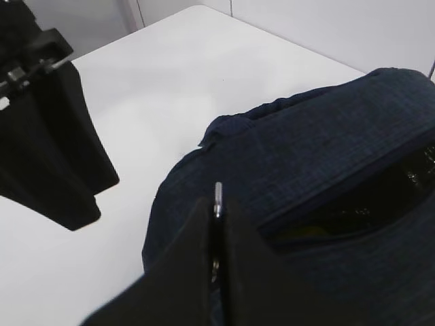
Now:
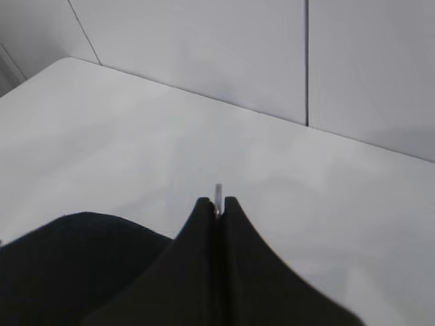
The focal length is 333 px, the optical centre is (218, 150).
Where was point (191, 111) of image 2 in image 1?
[318, 69]
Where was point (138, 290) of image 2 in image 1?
on the gripper
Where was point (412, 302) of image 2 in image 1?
out of view
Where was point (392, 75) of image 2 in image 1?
out of view
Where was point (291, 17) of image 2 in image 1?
out of view
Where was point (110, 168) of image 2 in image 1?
[250, 99]
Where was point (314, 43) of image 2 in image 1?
out of view
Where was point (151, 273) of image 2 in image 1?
on the gripper
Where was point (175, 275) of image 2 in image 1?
on the gripper
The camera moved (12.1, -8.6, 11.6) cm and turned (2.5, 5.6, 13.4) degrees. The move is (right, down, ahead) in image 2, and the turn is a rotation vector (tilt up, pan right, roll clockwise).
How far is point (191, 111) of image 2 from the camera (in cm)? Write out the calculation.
Same point in image 1: (318, 69)
Lens distortion: small
With the camera's turn undone = (318, 69) rotated by (-2.5, -5.6, -13.4) degrees = (264, 69)
Shift in x = 264 − 191 = 73 px
Pixels from centre = 264 − 218 = 46 px
Depth = (focal length × move right − pixels from centre × move ahead) ÷ shift = (333 × 12.1 − 46 × 11.6) ÷ 73 = (4029.3 − 533.6) ÷ 73 = 3495.7 ÷ 73 = 47.9 cm
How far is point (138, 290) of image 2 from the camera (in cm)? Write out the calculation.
Same point in image 1: it moves with the camera, so can't triangulate
Estimated depth ≈ 6.7 cm
